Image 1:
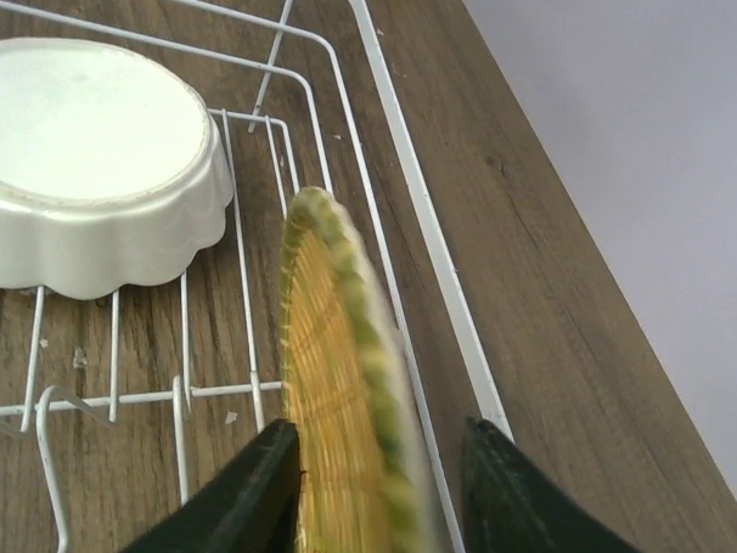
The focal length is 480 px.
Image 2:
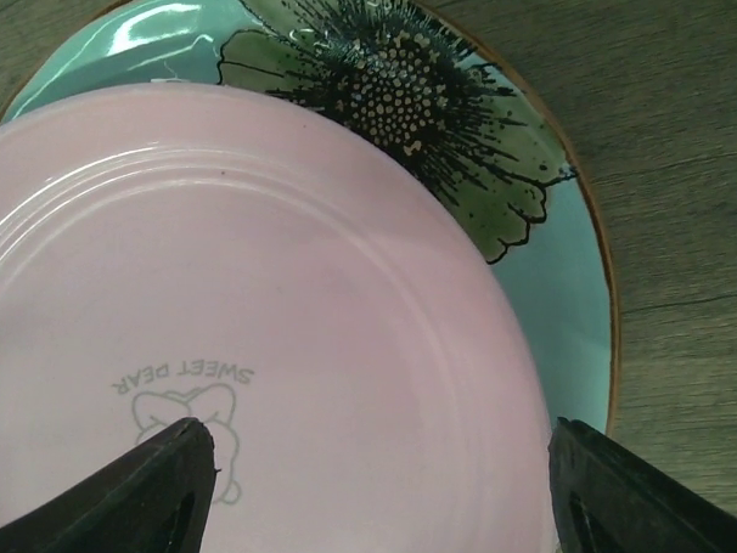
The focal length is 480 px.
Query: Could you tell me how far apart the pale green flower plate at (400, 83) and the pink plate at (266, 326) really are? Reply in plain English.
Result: 7.5cm or so.
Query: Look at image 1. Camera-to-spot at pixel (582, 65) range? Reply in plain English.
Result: 47.0cm from the camera.
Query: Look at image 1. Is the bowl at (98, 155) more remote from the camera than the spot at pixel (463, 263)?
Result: no
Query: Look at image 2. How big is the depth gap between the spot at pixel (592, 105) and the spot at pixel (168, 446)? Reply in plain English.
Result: Something like 5.2cm.
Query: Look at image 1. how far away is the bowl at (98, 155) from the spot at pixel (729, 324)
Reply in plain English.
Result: Just about 44.0cm.
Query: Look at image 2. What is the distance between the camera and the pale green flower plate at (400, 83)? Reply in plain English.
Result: It's roughly 12.5cm from the lens.
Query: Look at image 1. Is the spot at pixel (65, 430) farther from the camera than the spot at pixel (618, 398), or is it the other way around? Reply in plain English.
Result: My answer is the spot at pixel (618, 398).
